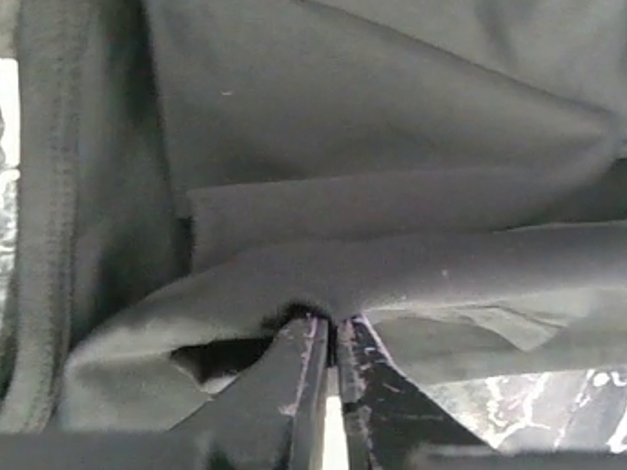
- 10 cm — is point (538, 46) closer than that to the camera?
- No
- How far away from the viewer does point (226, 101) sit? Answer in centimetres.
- Roughly 20.1 cm
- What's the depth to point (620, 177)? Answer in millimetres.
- Roughly 267 mm
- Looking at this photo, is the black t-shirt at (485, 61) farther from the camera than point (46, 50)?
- Yes
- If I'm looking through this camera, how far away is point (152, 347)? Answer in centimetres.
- Roughly 20.1 cm
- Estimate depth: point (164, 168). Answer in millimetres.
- Roughly 207 mm
